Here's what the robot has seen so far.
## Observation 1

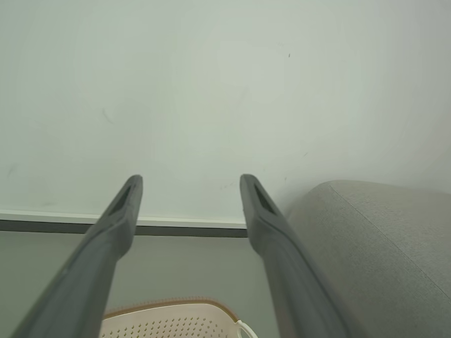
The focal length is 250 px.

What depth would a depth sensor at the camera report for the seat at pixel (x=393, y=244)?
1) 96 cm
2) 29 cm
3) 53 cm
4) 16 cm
3) 53 cm
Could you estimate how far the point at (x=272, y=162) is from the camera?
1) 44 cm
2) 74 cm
2) 74 cm
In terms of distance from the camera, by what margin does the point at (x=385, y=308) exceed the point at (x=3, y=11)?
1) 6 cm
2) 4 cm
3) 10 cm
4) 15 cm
4) 15 cm
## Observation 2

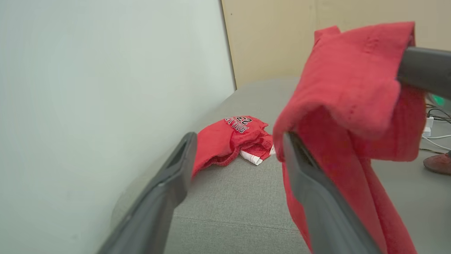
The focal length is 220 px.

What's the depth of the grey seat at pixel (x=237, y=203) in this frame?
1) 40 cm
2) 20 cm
1) 40 cm
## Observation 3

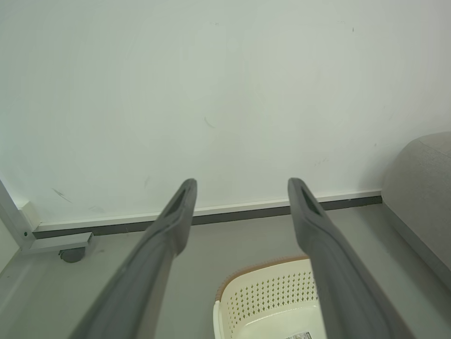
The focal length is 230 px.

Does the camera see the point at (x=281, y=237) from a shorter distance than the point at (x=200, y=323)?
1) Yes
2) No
2) No
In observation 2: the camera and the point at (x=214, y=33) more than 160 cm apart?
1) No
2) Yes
1) No
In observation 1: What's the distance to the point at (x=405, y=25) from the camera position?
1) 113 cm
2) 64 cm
2) 64 cm
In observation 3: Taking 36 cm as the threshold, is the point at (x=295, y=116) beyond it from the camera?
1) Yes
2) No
1) Yes
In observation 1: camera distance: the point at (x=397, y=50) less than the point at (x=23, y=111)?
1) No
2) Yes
1) No
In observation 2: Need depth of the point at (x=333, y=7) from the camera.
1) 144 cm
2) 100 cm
2) 100 cm
